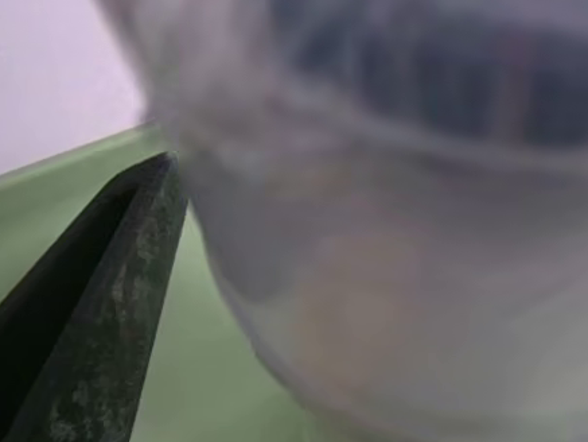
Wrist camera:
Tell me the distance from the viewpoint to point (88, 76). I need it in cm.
Around 21.3 centimeters.

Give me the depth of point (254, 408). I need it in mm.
Around 172 millimeters.

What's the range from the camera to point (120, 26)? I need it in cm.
Around 22.2 centimeters.

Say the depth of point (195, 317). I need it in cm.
Around 18.2 centimeters.

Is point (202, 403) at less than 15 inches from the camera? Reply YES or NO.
YES.

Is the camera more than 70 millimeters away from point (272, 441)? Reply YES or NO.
YES.

